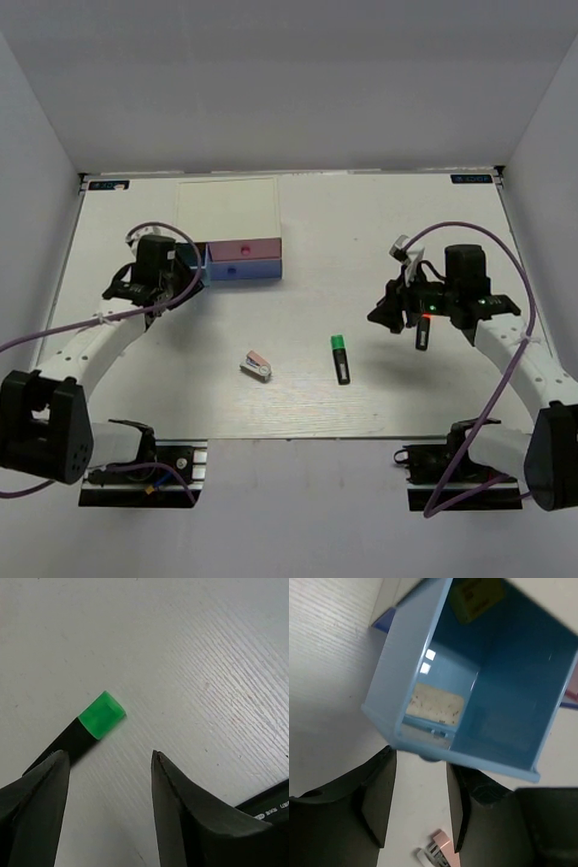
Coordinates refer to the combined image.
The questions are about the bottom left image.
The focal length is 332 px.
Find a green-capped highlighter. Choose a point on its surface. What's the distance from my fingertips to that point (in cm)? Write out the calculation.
Where the fingertips would meet: at (109, 759), depth: about 14.9 cm
Green-capped highlighter: at (102, 715), depth: about 26.8 cm
Forward = object depth - fingertip depth = 26.8 - 14.9 = 11.9 cm
Right of the fingertips: about -1.1 cm
Down from the fingertips: about -2.2 cm
Distance = sqrt(forward^2 + right^2 + down^2) = sqrt(11.9^2 + (-1.1)^2 + (-2.2)^2) = 12.2 cm
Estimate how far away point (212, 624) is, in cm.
26.8
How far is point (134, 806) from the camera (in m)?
0.264
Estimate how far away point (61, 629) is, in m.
0.307
